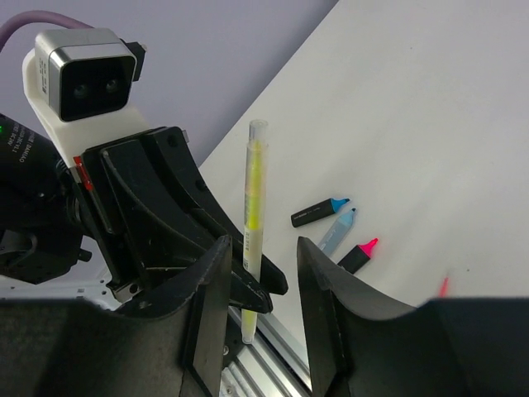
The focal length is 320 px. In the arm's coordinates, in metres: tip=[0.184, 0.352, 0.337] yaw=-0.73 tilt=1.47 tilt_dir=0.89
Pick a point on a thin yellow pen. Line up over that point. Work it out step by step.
Thin yellow pen: at (258, 146)
Spot straight below the gripper: (405, 347)
Error right in the image ≈ 0.015 m (measured in the arm's xy plane; from this camera angle, the point appears left of the landing spot)
Error up in the image ≈ 0.030 m
Image right, in the arm's axes = (cos(yaw), sin(yaw)) = (cos(-0.73), sin(-0.73)) = (0.745, -0.667)
Image up, in the arm's axes = (-sin(yaw), cos(yaw)) = (0.667, 0.745)
Move = error right × image right + error up × image up = 0.015 × (0.745, -0.667) + 0.030 × (0.667, 0.745) = (0.031, 0.012) m
New position = tip + move = (0.184, 0.352) + (0.031, 0.012) = (0.215, 0.364) m
Distance to move = √(0.031² + 0.012²) = 0.033 m
Already lined up (within 0.02 m)? 0.033 ≥ 0.02, so no
